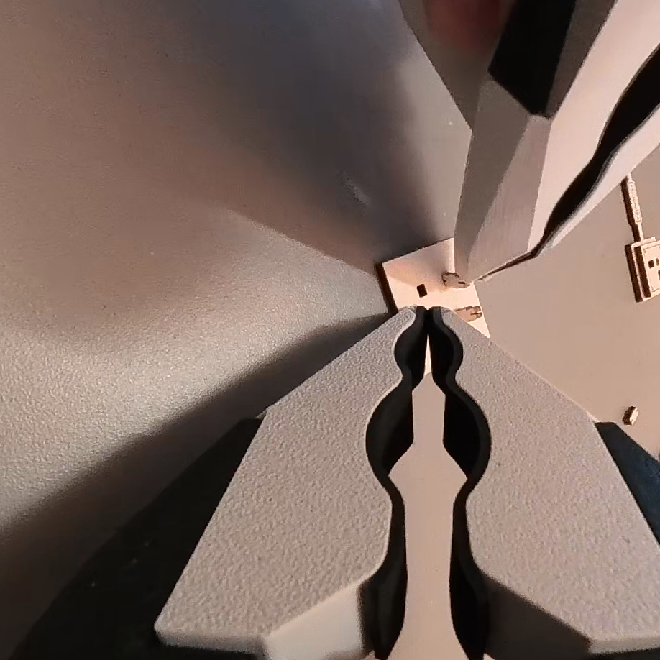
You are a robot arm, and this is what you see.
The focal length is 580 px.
The camera depth at the plate at [414, 272] is 157 millimetres.
The surface at [359, 636] has a depth from the camera of 70 millimetres.
Of the surface at [205, 457] and the surface at [415, 504], the one nearer the lens is the surface at [205, 457].
